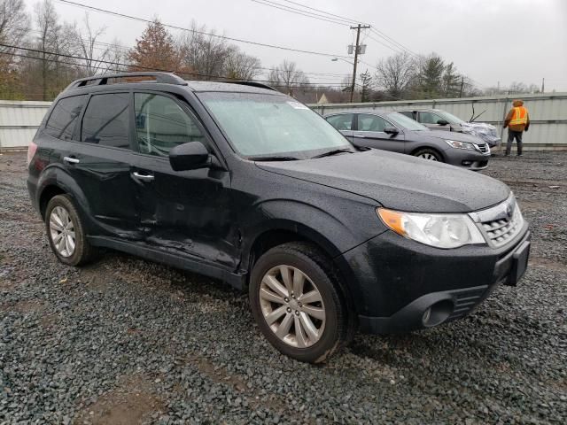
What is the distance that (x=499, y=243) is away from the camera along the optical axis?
229 centimetres

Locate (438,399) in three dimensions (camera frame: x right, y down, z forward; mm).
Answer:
(829, 1005, 2186)

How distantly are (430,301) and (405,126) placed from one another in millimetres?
7649

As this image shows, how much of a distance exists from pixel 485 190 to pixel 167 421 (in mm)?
2265

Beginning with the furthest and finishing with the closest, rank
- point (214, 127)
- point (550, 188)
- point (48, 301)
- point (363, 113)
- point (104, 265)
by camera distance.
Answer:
point (363, 113)
point (550, 188)
point (104, 265)
point (48, 301)
point (214, 127)

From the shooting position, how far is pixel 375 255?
2146mm

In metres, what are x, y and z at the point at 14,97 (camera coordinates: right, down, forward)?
(-18.65, -7.96, 28.27)

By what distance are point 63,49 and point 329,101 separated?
29855 millimetres

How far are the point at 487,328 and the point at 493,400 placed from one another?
814mm

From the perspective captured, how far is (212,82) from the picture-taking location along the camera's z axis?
340 centimetres

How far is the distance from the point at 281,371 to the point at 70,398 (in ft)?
3.84

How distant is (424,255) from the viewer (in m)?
2.09

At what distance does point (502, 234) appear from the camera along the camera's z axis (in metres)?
2.38

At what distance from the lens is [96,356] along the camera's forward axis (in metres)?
2.60

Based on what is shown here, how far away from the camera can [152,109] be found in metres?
3.26

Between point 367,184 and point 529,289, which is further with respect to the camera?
point 529,289

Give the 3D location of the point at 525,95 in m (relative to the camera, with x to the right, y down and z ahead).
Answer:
(9.49, -4.60, 15.96)

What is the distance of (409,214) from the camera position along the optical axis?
2.15 m

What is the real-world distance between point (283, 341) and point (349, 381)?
47cm

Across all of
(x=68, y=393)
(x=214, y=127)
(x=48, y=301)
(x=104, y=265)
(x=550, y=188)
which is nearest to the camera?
(x=68, y=393)

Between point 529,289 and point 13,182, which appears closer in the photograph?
point 529,289

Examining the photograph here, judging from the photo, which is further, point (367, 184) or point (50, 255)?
point (50, 255)

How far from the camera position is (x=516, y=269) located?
2.38m
